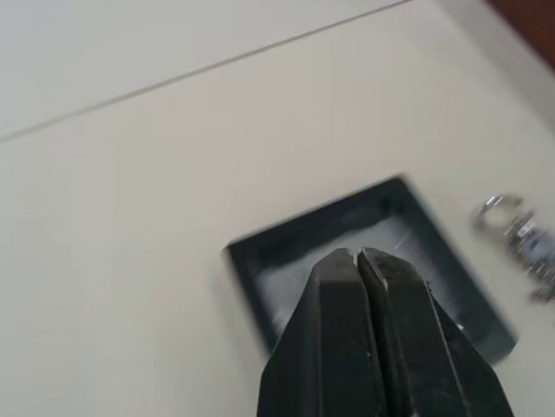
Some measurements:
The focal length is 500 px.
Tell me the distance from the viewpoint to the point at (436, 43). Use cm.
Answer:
About 23.6 cm.
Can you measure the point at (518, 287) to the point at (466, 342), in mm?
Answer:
I'd say 113 mm.
